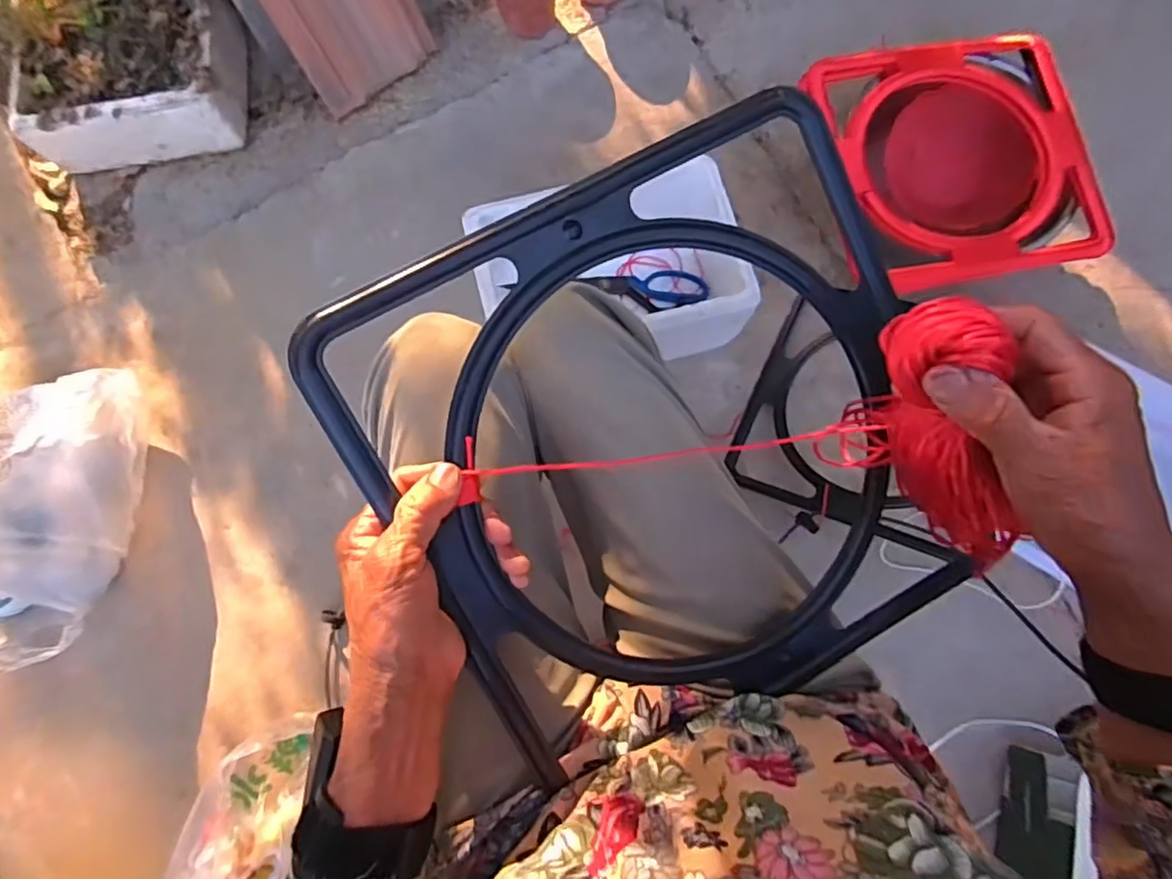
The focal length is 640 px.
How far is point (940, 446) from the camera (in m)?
0.296
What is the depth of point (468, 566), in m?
0.368
